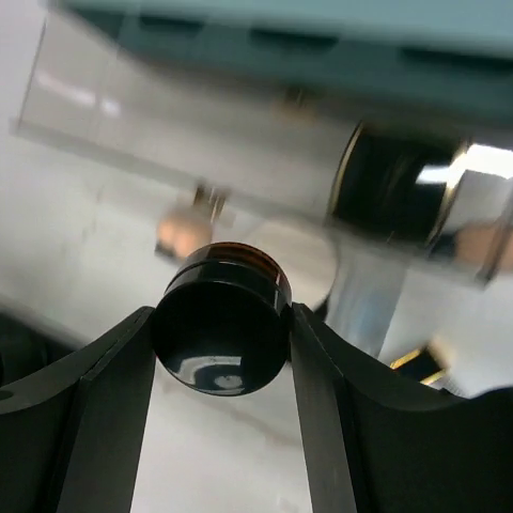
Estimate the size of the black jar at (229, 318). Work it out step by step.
Physical size ≈ 5.2 cm
Endpoints: (189, 386), (267, 256)
Size in pixels = √((267 - 189)² + (386 - 256)²) = 152 px
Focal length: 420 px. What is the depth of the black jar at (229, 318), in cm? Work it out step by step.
Distance = focal length × physical size / size in pixels = 420 × 5.2 / 152 = 14.4 cm
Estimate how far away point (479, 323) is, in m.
0.308
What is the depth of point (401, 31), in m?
0.186
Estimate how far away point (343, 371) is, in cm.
8.5
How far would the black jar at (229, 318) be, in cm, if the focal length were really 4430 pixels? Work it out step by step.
Distance = focal length × physical size / size in pixels = 4430 × 5.2 / 152 = 151.6 cm
